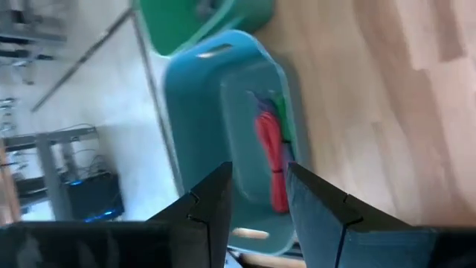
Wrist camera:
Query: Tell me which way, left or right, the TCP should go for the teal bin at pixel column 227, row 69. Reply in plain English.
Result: I'd say left.
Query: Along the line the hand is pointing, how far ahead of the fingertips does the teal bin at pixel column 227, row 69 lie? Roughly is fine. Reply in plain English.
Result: Around 33 cm to go.
